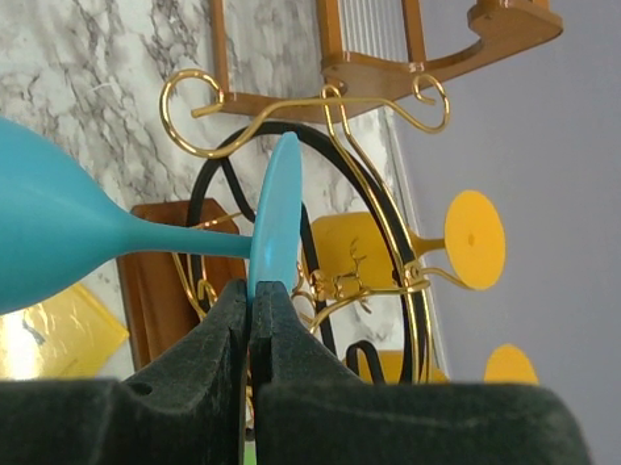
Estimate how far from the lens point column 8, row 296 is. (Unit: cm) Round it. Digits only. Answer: 15
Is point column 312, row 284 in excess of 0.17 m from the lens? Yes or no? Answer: Yes.
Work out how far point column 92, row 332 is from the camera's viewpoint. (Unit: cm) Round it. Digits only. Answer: 45
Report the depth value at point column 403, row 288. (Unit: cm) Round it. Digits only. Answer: 31
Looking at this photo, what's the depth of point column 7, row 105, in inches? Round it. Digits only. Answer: 17
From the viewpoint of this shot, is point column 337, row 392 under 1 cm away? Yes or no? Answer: No.
